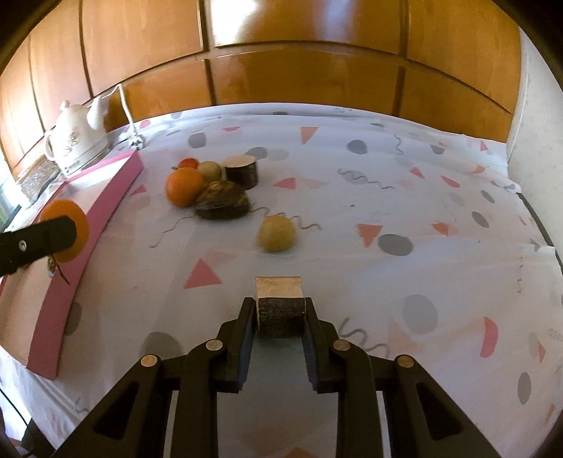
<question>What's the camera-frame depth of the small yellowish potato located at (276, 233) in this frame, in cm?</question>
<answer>14.4 centimeters</answer>
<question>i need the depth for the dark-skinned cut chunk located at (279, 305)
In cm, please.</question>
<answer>10.1 centimeters</answer>
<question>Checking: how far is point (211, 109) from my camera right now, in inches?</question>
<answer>14.3 inches</answer>
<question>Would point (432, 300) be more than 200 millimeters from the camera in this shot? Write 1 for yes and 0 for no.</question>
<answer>0</answer>
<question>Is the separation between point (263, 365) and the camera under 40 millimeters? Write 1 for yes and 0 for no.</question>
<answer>0</answer>
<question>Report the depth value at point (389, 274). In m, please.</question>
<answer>0.139 meters</answer>
